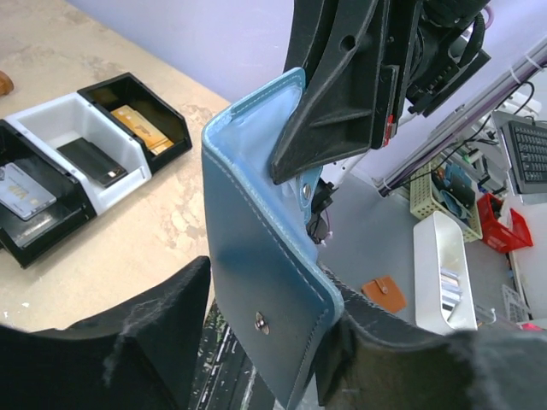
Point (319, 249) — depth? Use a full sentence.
From where the picture was taken, point (319, 249) is about 72.9 cm away.
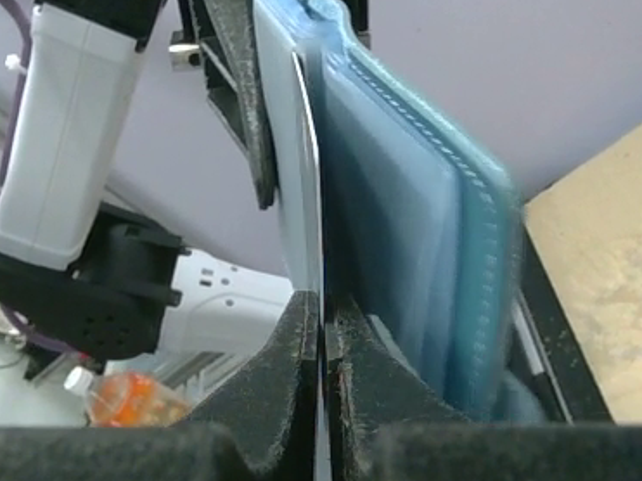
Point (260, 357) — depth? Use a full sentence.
From where the picture was taken, point (260, 357) is about 10.3 cm away.
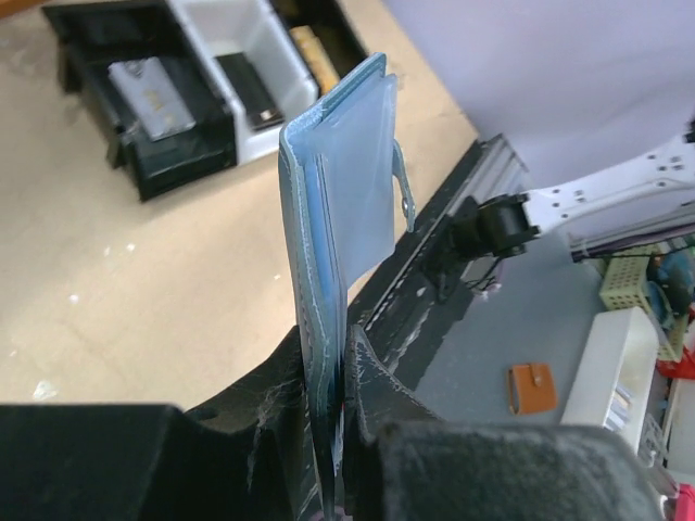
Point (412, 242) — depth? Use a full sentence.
From where the picture was taken, point (412, 242) is about 66.2 cm away.
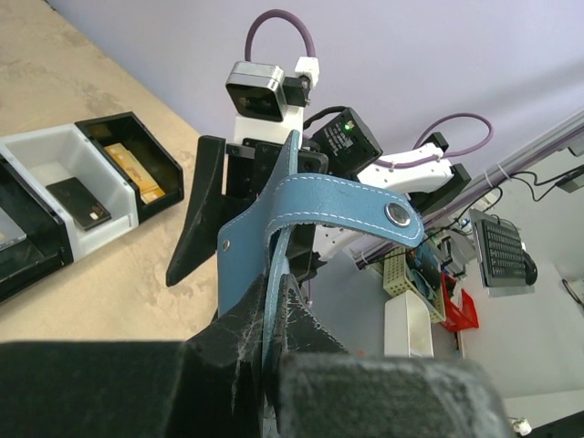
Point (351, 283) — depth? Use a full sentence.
From where the picture was taken, point (351, 283) is about 97.2 cm away.
